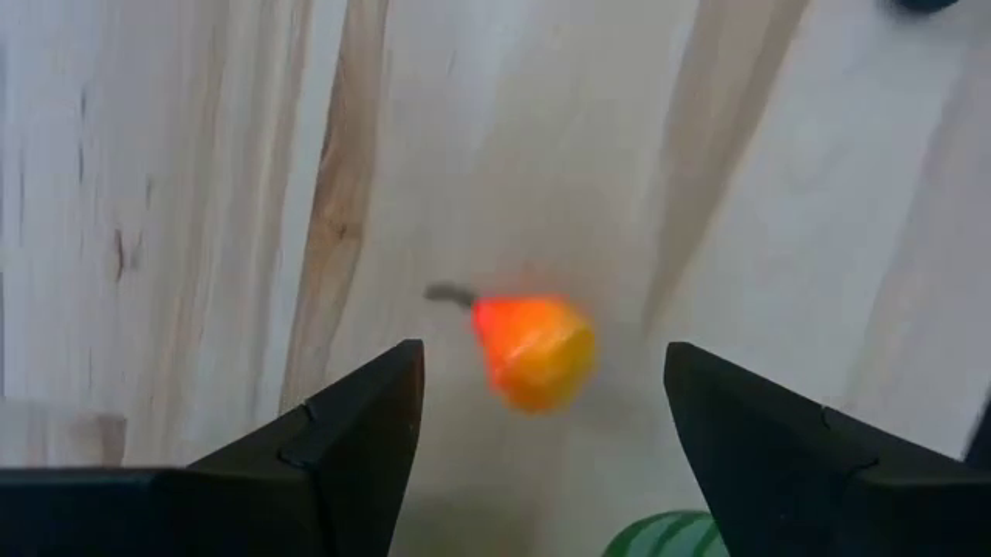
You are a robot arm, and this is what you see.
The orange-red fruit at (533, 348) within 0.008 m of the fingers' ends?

No.

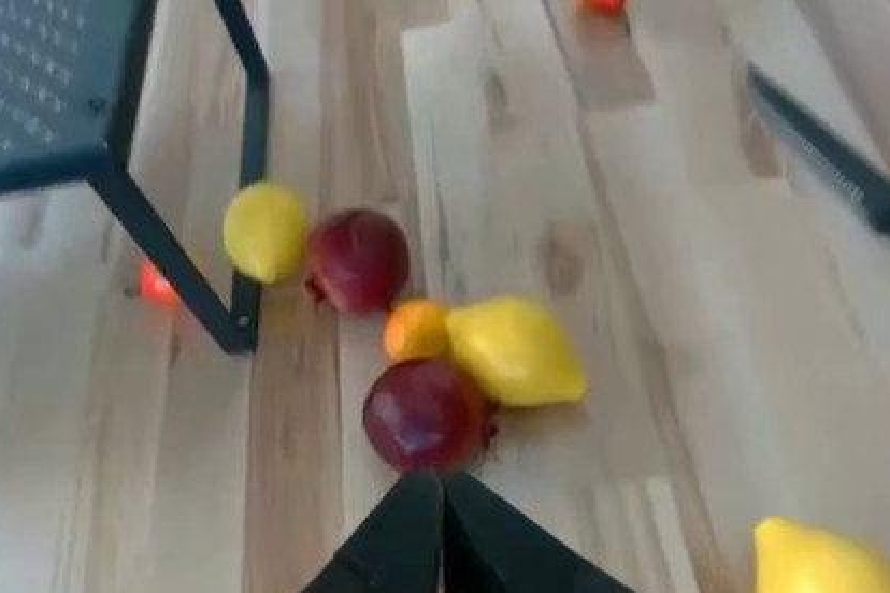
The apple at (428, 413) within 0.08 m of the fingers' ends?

No.

